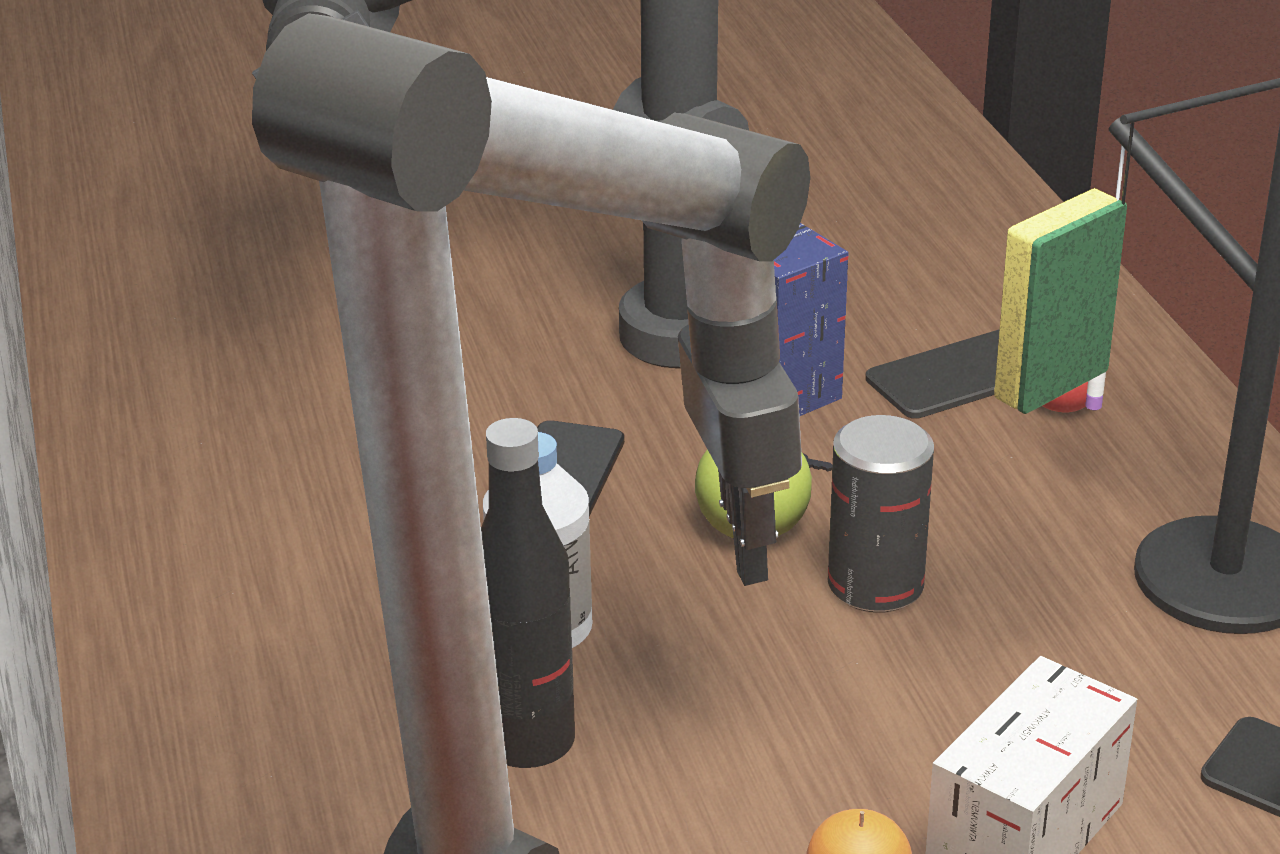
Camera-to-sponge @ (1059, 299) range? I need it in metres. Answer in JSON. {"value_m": 1.28}
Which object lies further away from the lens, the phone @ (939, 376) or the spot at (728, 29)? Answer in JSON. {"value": "spot at (728, 29)"}
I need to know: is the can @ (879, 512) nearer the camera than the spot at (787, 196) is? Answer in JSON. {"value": false}
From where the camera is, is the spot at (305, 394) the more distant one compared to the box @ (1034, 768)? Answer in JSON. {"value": true}
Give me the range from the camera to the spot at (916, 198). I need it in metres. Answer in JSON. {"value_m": 2.03}
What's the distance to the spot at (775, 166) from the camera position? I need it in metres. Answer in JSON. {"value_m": 1.18}
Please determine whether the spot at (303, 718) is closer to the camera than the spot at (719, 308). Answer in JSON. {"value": false}
